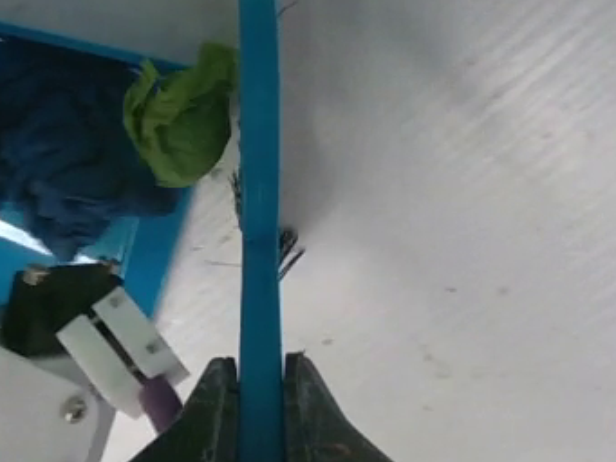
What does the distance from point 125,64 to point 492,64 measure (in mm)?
106

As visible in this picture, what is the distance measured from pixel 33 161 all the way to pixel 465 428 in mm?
176

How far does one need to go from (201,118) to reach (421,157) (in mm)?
69

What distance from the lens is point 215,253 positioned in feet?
0.874

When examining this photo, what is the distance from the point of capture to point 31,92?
0.754 feet

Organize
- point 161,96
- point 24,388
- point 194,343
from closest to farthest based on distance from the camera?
1. point 24,388
2. point 161,96
3. point 194,343

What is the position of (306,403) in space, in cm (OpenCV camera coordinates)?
(0.0, 2.5, 11.1)

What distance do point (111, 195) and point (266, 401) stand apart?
0.454ft

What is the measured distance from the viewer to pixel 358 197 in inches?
9.81

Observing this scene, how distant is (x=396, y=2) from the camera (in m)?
0.221

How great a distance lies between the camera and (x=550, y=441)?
0.921 ft

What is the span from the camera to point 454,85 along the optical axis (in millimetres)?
229

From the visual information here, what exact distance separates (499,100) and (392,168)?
37 mm

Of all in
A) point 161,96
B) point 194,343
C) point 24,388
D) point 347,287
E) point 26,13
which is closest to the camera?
point 24,388

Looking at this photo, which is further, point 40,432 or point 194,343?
point 194,343

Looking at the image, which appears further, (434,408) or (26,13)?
(434,408)

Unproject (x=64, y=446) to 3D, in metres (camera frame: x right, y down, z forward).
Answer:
(-0.053, 0.046, 0.163)

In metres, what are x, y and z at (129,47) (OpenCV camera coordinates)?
(-0.055, -0.056, 0.239)

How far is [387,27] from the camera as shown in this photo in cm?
22.4

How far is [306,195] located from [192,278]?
5.3 cm

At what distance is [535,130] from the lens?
231 mm

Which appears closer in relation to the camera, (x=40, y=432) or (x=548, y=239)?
(x=40, y=432)

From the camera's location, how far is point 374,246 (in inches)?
10.09
